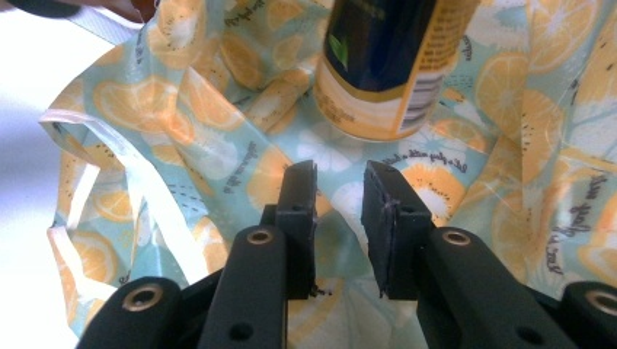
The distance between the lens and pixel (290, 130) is 20.4 centimeters.
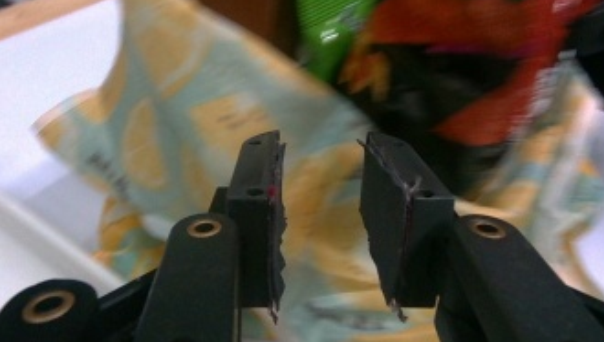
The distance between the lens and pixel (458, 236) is 7.0 centimeters.
